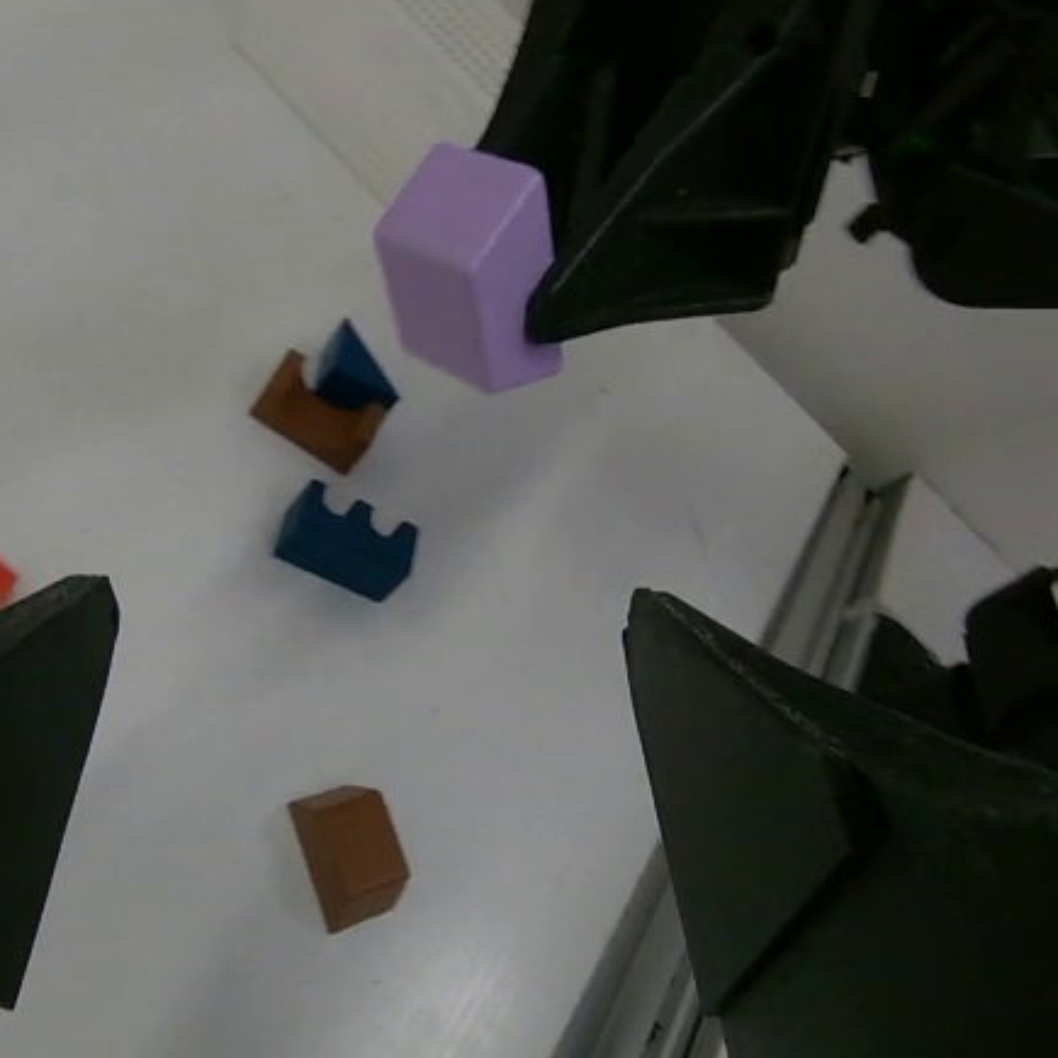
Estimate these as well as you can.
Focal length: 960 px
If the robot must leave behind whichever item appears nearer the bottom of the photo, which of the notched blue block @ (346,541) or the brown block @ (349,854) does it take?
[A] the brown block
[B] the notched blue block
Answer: [B] the notched blue block
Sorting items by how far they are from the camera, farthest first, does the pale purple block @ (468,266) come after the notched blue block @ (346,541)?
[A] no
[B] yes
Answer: [B] yes
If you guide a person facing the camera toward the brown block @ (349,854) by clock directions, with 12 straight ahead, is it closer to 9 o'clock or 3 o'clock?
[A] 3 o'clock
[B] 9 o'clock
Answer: [A] 3 o'clock
